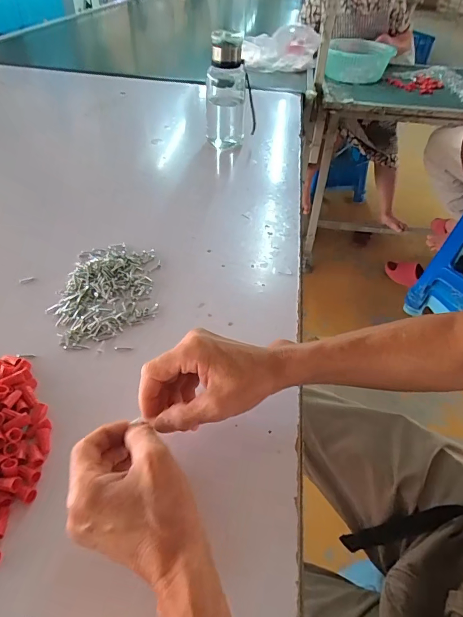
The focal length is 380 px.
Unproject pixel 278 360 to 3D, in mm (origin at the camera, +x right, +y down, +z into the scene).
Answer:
(42, 46, 343)

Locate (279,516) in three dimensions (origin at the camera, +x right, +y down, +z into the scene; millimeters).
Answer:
(41, 177, 331)

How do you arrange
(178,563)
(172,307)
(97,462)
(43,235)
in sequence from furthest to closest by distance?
1. (43,235)
2. (172,307)
3. (97,462)
4. (178,563)

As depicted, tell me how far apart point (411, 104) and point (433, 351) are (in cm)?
124.0

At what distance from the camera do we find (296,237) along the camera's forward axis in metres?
0.634

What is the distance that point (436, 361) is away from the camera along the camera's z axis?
0.359 metres

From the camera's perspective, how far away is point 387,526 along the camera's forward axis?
44.8 centimetres

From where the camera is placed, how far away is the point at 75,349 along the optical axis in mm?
456

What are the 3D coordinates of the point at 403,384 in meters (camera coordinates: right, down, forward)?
(0.171, 0.075, 0.377)

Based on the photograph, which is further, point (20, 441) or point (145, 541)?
point (20, 441)

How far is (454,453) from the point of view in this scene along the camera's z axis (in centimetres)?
46.4

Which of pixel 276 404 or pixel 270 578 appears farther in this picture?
pixel 276 404

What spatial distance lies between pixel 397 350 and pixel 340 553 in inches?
32.18

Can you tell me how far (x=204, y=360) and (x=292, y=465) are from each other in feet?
0.451

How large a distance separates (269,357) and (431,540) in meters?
0.266

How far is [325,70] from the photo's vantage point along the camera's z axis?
1.400 meters

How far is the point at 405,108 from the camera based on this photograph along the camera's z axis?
4.134 ft

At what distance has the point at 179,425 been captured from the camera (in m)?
0.325

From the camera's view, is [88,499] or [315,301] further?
[315,301]

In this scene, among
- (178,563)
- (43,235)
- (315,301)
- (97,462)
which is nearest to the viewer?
(178,563)

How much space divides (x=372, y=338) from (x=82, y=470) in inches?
10.69

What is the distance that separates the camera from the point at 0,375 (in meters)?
0.413

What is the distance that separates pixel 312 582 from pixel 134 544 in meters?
0.292
